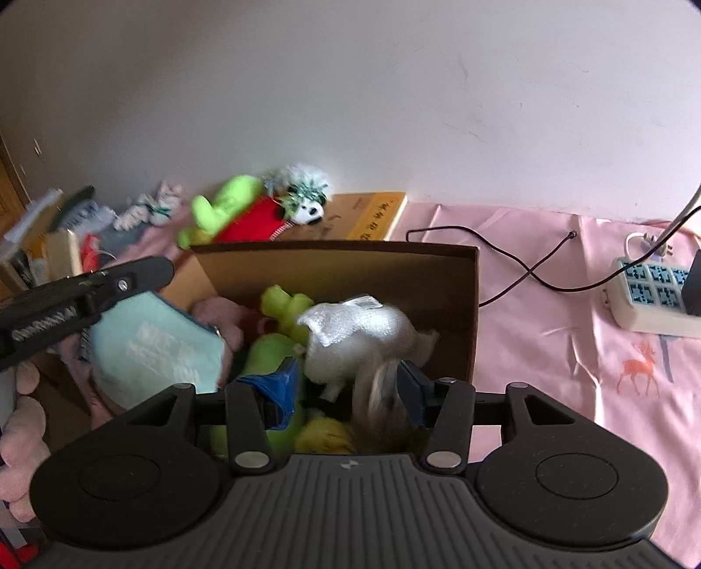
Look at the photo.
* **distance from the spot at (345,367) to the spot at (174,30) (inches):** 26.2
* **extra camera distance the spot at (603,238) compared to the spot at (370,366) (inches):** 5.1
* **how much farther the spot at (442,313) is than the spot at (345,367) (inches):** 2.0
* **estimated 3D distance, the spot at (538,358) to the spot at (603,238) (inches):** 9.7
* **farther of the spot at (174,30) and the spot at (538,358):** spot at (174,30)
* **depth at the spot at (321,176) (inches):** 20.6
